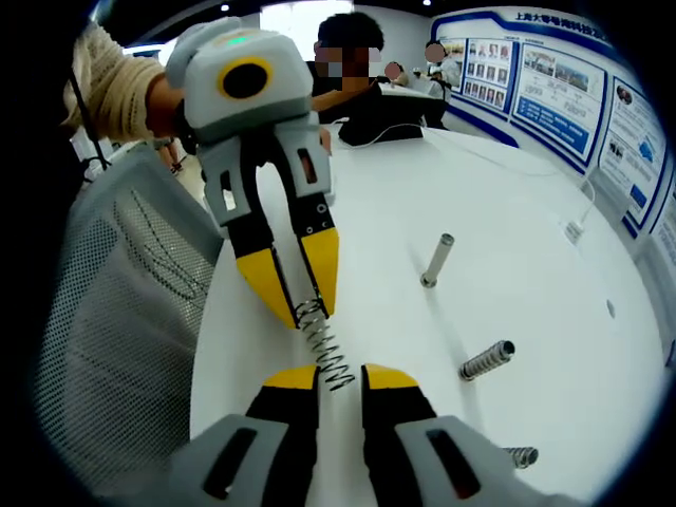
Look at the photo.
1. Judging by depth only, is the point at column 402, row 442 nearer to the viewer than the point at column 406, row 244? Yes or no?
Yes
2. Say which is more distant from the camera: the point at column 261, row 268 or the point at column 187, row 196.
The point at column 187, row 196
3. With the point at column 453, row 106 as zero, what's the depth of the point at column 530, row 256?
Around -238.0 cm
